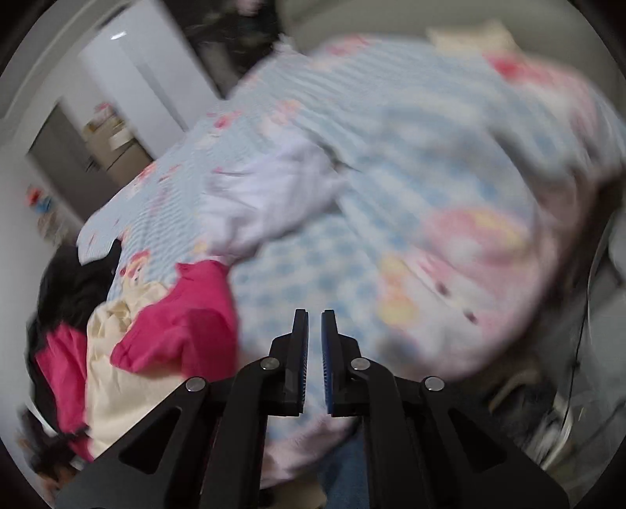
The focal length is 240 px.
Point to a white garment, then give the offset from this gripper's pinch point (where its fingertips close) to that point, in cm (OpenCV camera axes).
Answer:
[258,195], offset (-6.6, -11.2, 15.7)

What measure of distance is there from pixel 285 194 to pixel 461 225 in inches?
7.65

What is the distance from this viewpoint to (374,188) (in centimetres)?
21.1

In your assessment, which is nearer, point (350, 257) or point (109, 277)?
point (350, 257)

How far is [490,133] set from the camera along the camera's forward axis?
109 millimetres

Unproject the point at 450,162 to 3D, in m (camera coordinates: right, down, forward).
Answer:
(0.094, -0.065, 0.135)

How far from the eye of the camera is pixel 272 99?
587 millimetres

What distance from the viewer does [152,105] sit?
4.361 feet

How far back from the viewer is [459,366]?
0.125m

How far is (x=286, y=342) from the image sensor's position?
0.094 meters

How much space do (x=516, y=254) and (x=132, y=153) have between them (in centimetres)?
240.2

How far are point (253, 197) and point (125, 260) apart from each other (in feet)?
1.675

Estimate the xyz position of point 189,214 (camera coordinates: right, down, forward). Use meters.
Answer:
(-0.271, -0.095, 0.484)

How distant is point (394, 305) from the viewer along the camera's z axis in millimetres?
163

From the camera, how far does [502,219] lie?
11.9 cm

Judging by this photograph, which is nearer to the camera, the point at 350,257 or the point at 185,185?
the point at 350,257

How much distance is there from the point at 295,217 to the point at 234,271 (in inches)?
4.13

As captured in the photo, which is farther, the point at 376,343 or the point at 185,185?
the point at 185,185
